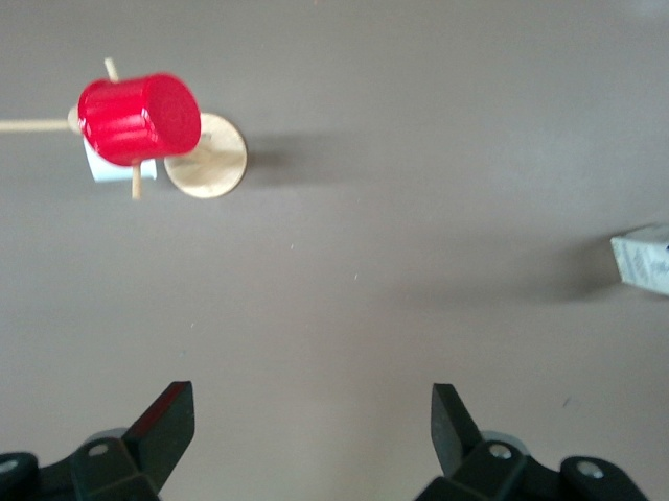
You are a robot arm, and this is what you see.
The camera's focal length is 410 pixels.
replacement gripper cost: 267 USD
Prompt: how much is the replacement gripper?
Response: The replacement gripper costs 267 USD.

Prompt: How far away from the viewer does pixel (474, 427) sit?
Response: approximately 118 mm

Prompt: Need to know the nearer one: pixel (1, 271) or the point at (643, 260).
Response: the point at (643, 260)

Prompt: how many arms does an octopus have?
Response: An octopus has eight arms.

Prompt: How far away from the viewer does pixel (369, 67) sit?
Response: approximately 590 mm

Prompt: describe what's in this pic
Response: A red cup and a partly hidden white item are at a wooden peg stand on a grey surface, with a white printed box at the right edge and two black gripper fingers at the bottom.

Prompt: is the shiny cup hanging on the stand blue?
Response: No, it's red.

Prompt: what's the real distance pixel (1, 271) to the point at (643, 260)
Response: approximately 981 mm

